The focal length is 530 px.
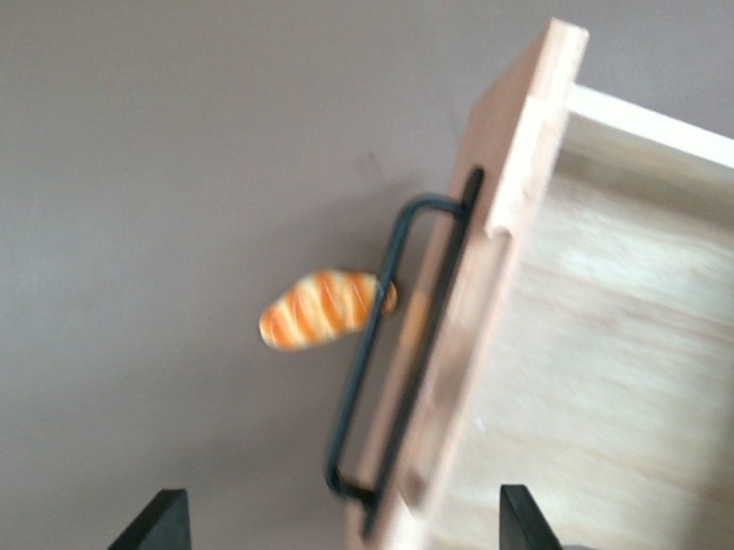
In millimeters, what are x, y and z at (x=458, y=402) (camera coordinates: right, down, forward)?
(42, 59, 241)

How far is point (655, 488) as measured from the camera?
36.2 cm

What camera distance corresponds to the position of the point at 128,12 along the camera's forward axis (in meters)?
0.498

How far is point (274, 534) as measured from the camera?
54.2cm

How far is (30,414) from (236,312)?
0.750ft

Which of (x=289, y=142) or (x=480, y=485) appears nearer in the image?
(x=480, y=485)

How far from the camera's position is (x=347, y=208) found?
1.702ft

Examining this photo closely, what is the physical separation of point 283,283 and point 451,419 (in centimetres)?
31.1

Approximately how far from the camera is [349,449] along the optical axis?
540 mm

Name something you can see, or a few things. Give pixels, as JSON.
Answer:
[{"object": "handle", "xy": [390, 349]}]

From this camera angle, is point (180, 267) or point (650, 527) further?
point (180, 267)

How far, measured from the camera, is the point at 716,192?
31.9 centimetres

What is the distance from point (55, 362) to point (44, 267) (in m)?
0.094

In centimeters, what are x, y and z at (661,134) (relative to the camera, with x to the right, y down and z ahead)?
(15.1, -7.2, 27.0)

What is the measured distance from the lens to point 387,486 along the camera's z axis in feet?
0.887

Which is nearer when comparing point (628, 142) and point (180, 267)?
point (628, 142)

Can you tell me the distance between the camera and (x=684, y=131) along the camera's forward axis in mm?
272

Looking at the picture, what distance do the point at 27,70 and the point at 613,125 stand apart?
505 mm
